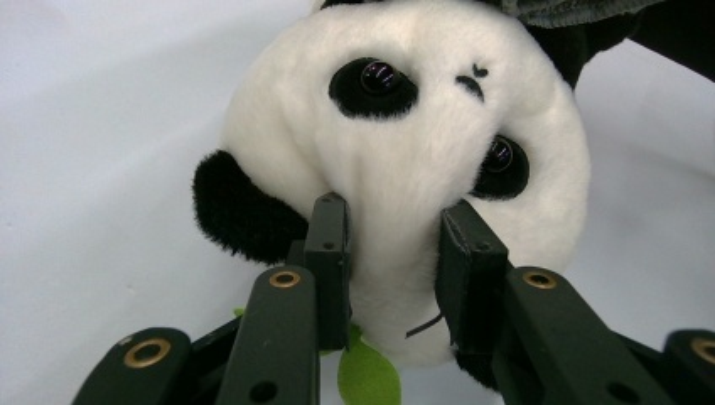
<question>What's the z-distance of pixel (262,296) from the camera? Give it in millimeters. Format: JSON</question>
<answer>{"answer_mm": 65}</answer>
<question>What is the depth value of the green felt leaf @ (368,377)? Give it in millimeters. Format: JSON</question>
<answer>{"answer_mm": 149}</answer>
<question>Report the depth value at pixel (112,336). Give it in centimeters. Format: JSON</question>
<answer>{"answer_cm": 14.1}</answer>
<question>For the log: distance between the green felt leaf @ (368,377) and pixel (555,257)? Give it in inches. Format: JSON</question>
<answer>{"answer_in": 3.4}</answer>
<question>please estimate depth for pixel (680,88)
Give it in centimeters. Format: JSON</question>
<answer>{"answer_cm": 38.6}</answer>
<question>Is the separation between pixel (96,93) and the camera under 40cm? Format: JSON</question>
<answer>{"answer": true}</answer>
